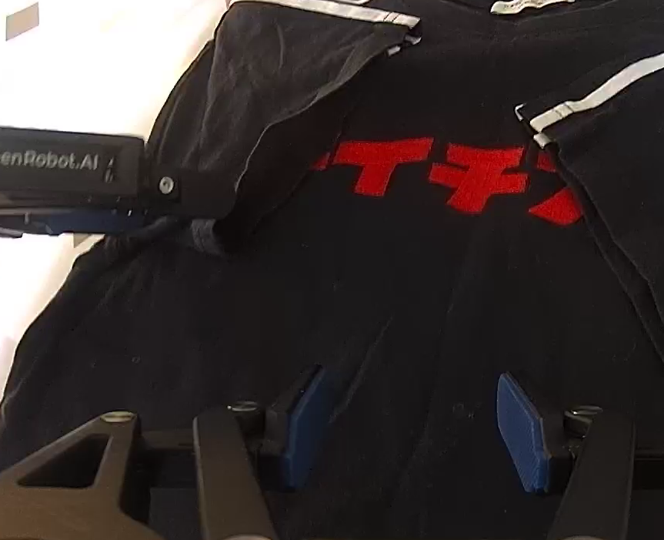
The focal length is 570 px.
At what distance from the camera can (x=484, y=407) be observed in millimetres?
186

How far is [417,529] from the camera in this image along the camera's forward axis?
6.90 inches

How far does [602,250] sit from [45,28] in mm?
589

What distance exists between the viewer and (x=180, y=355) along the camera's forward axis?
24.1 cm

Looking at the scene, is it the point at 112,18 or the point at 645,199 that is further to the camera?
the point at 112,18

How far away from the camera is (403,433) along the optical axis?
193mm

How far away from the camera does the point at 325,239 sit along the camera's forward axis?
24.1cm

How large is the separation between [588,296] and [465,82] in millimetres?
112

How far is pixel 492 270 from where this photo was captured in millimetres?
207

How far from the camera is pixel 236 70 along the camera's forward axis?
0.973 feet

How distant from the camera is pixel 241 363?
9.00 inches

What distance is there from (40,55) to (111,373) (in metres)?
0.425

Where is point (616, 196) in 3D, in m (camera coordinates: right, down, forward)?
(0.105, -0.027, 0.193)

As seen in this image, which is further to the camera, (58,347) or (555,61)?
(58,347)

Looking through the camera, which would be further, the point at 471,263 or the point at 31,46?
the point at 31,46

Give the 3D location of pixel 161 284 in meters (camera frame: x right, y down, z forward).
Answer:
(-0.080, 0.007, 0.261)

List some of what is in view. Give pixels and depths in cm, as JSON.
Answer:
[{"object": "black T-shirt", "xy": [485, 296], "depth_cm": 20.3}]

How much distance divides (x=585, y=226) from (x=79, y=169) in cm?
17.6
